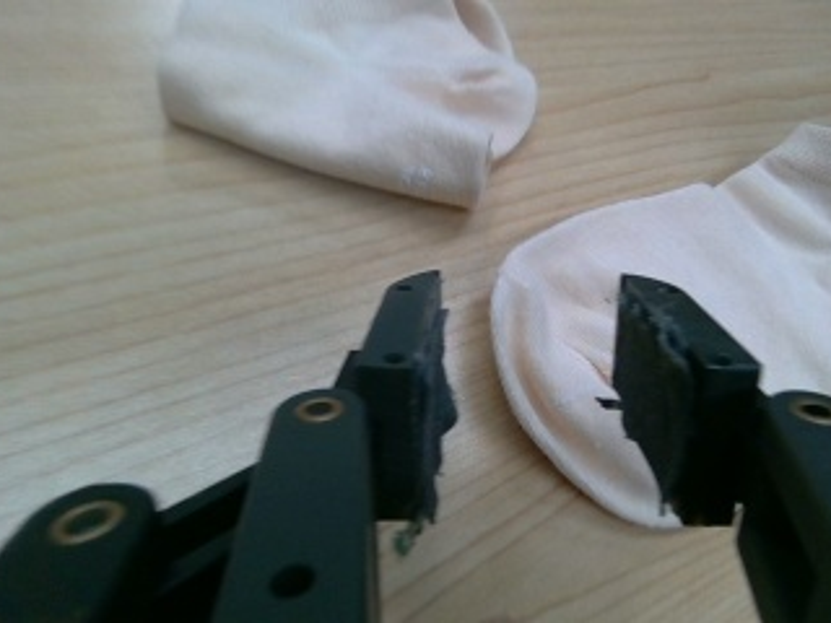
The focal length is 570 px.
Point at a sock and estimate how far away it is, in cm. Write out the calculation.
Position in the image: (372, 89)
Edge pixels: (164, 103), (533, 103)
Apparent span = 533 - 164 = 369 px
Physical span ≈ 10.1 cm
Depth = focal length * physical span / apparent span = 570 * 10.1 / 369 = 15.6 cm
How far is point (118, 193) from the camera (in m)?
0.13
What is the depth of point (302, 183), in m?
0.14
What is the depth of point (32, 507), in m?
0.09
